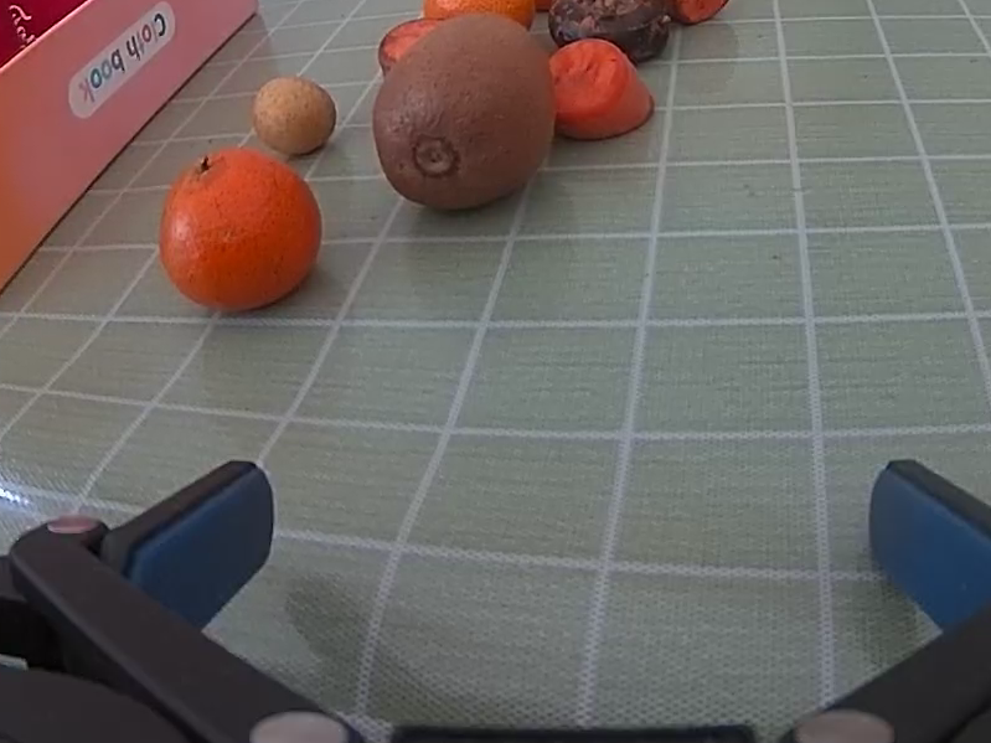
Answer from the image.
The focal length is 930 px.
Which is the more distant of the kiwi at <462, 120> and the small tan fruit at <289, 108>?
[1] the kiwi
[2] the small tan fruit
[2]
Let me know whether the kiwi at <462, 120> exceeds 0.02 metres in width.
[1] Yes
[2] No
[1]
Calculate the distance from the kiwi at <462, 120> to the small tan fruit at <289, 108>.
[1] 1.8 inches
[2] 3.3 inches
[2]
